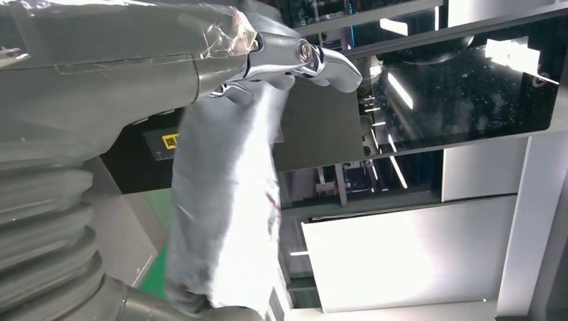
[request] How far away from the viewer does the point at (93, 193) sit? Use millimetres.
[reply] 420 millimetres
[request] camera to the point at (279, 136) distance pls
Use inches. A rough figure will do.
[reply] 15 inches
